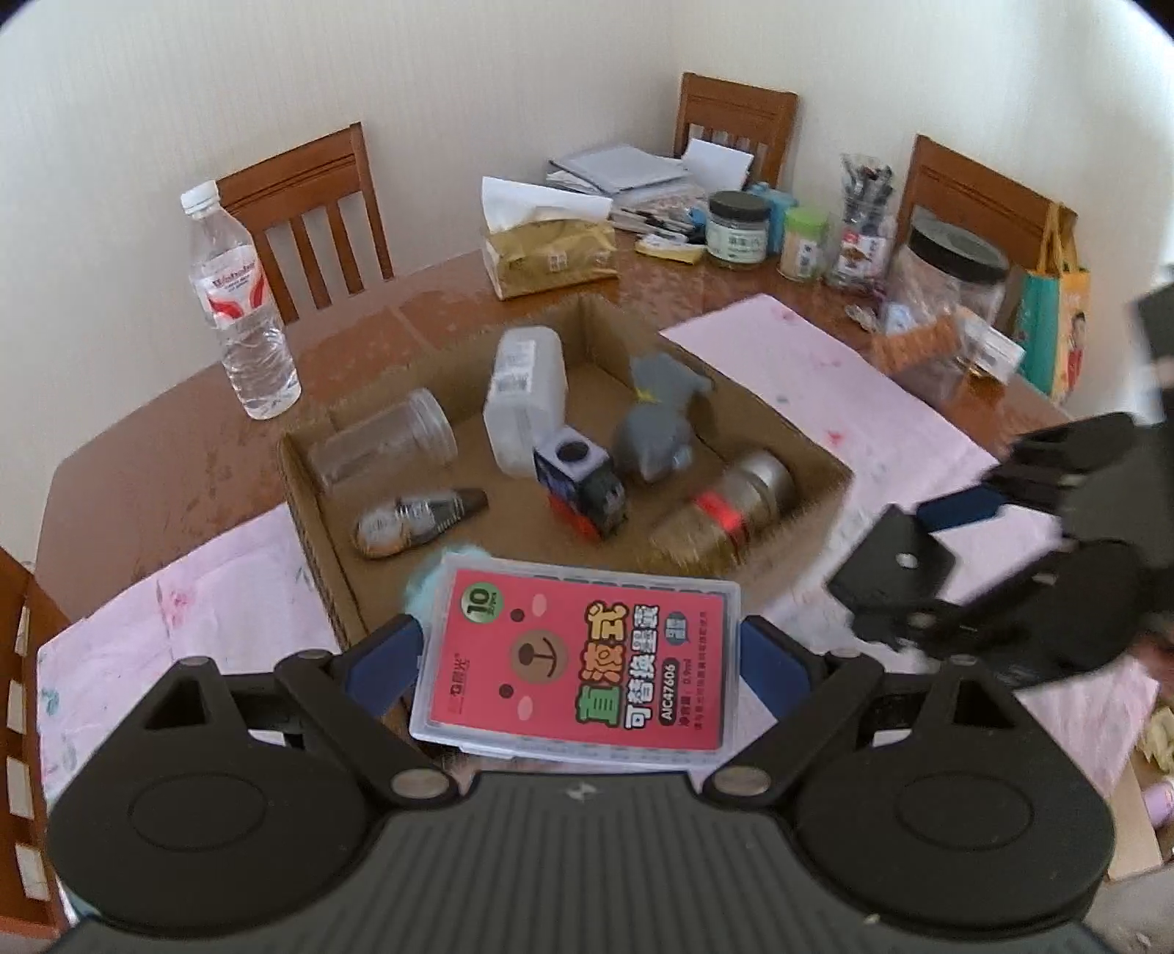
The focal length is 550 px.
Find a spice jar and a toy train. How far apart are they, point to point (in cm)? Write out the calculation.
Spice jar: at (726, 505), depth ~ 26.8 cm
Toy train: at (579, 483), depth ~ 27.8 cm
Difference in the image plane ~ 7.5 cm
Depth difference = 27.8 - 26.8 = 1.0 cm
Distance = sqrt(difference in the image plane**2 + depth difference**2) = sqrt(7.5**2 + 1.0**2) = 7.6 cm
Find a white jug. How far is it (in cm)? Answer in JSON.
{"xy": [525, 396], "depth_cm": 30.8}
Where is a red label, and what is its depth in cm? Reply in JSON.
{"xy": [579, 660], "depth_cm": 13.6}
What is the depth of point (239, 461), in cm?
40.3
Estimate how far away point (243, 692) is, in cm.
7.9
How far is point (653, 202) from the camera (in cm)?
68.8
